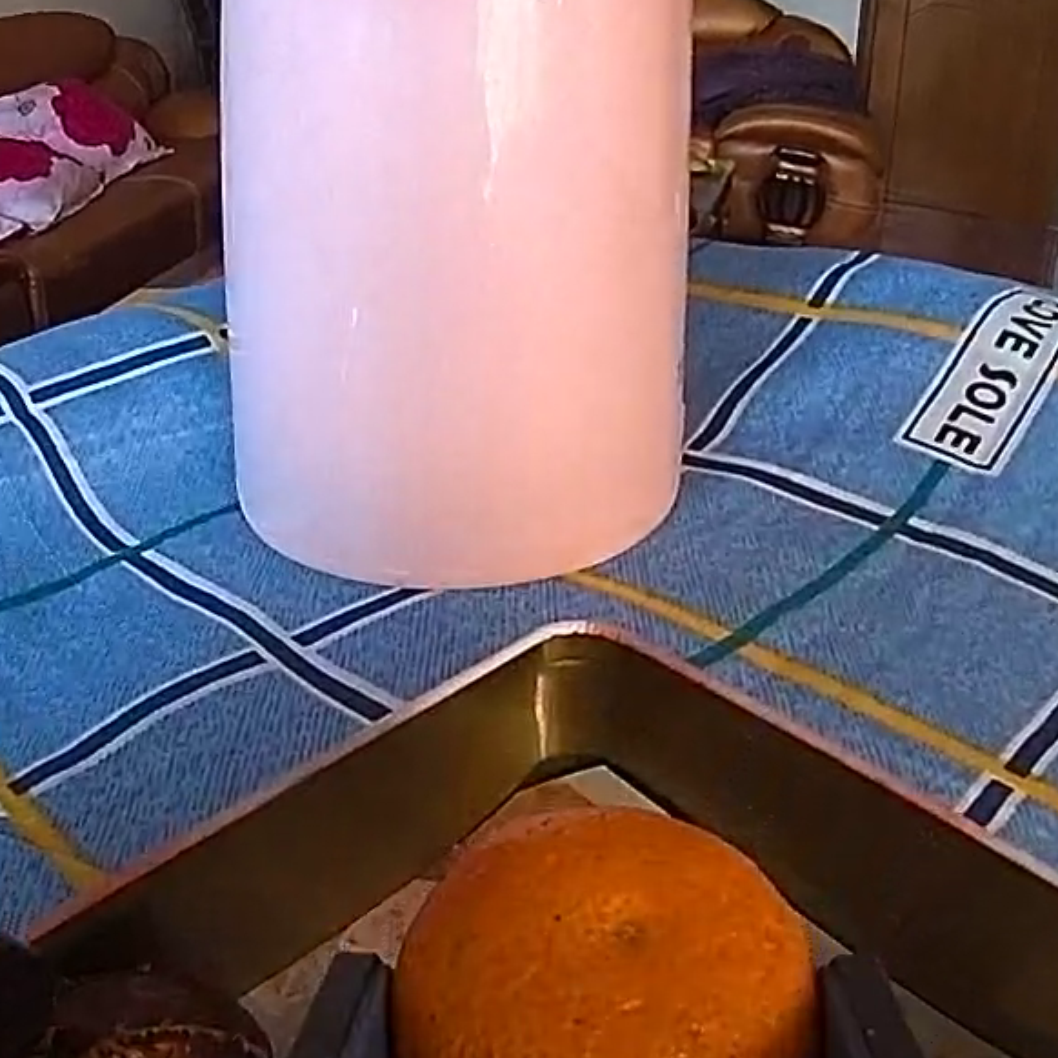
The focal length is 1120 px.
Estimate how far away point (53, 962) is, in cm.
14.4
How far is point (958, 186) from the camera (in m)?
3.83
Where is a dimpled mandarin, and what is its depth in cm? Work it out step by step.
Location: (608, 980)
Edge pixels: (393, 1018), (817, 1018)
Size in the image = 817 - 393 = 424 px
True size ≈ 4.2 cm
Depth = focal length * true size / size in the image = 1120 * 4.2 / 424 = 11.1 cm
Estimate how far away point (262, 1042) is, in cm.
15.7
